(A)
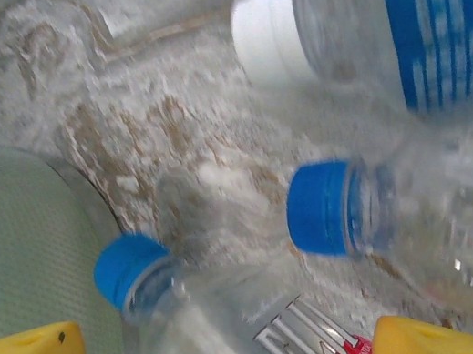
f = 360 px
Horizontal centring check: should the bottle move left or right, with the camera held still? left
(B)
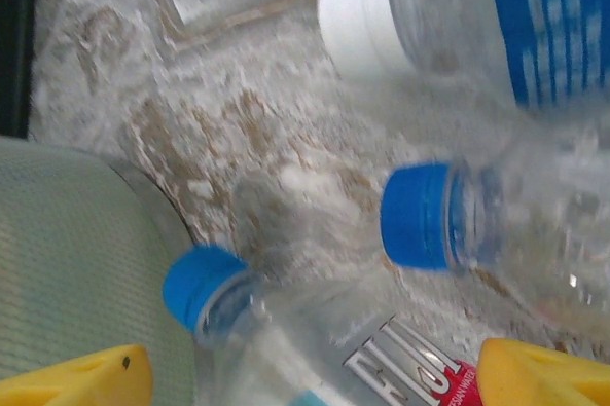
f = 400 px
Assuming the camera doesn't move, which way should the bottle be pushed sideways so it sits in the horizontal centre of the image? left
